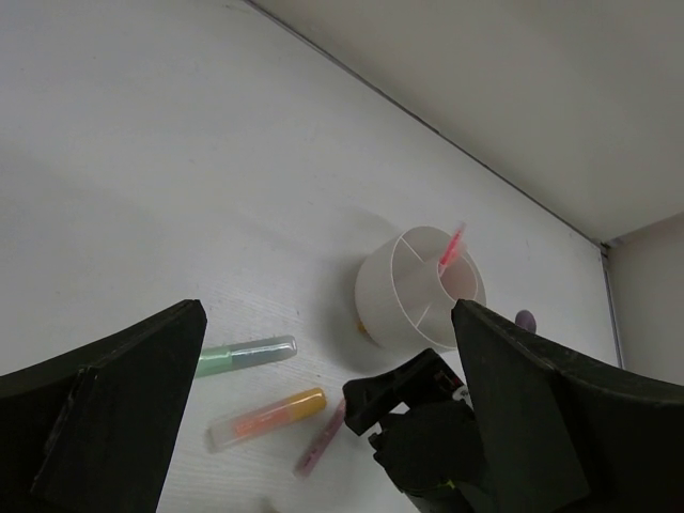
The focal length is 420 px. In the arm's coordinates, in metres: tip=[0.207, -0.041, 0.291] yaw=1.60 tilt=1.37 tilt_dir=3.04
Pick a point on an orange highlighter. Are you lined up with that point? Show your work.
Orange highlighter: pixel (227, 432)
Spot straight below the gripper: (172, 399)
Gap right in the image: about 0.050 m
Gap up in the image: about -0.026 m
Image right, in the arm's axes = (cos(yaw), sin(yaw)) = (cos(1.60), sin(1.60)) = (-0.029, 1.000)
Image up, in the arm's axes = (-sin(yaw), cos(yaw)) = (-1.000, -0.029)
Move = gap right * image right + gap up * image up = 0.050 * (-0.029, 1.000) + (-0.026) * (-1.000, -0.029) = (0.025, 0.051) m
Target = tip + move = (0.207, -0.041) + (0.025, 0.051) = (0.232, 0.010) m
Distance to move = sqrt(0.025^2 + 0.051^2) = 0.057 m
Lined up (within 0.02 m)? 0.057 >= 0.02, so no
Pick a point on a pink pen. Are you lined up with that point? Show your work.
Pink pen: pixel (310, 459)
Spot straight below the gripper: (172, 399)
Gap right in the image: about 0.139 m
Gap up in the image: about -0.049 m
Image right, in the arm's axes = (cos(yaw), sin(yaw)) = (cos(1.60), sin(1.60)) = (-0.029, 1.000)
Image up, in the arm's axes = (-sin(yaw), cos(yaw)) = (-1.000, -0.029)
Move = gap right * image right + gap up * image up = 0.139 * (-0.029, 1.000) + (-0.049) * (-1.000, -0.029) = (0.045, 0.140) m
Target = tip + move = (0.207, -0.041) + (0.045, 0.140) = (0.252, 0.099) m
Distance to move = sqrt(0.045^2 + 0.140^2) = 0.147 m
Lined up (within 0.02 m)? 0.147 >= 0.02, so no
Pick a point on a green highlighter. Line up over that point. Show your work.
Green highlighter: pixel (224, 358)
Spot straight below the gripper: (172, 399)
Gap right in the image: about 0.038 m
Gap up in the image: about 0.038 m
Image right, in the arm's axes = (cos(yaw), sin(yaw)) = (cos(1.60), sin(1.60)) = (-0.029, 1.000)
Image up, in the arm's axes = (-sin(yaw), cos(yaw)) = (-1.000, -0.029)
Move = gap right * image right + gap up * image up = 0.038 * (-0.029, 1.000) + 0.038 * (-1.000, -0.029) = (-0.039, 0.037) m
Target = tip + move = (0.207, -0.041) + (-0.039, 0.037) = (0.168, -0.004) m
Distance to move = sqrt((-0.039)^2 + 0.037^2) = 0.054 m
Lined up before the move (within 0.02 m)? 0.054 >= 0.02, so no
